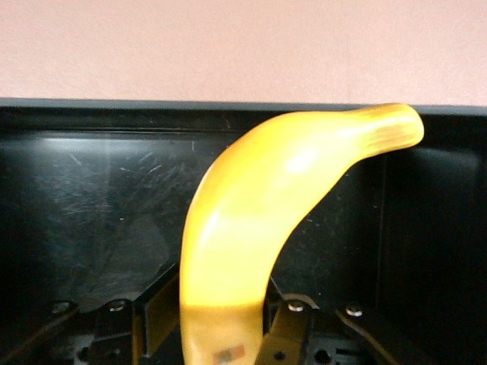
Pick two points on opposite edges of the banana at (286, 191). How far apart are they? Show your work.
Actual size ~ 9.9 cm
Endpoints: (181, 332), (346, 112)
Apparent size = sqrt((346 - 181)**2 + (332 - 112)**2) = 275 px
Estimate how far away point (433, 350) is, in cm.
18.1
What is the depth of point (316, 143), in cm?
10.8
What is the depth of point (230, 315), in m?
0.11
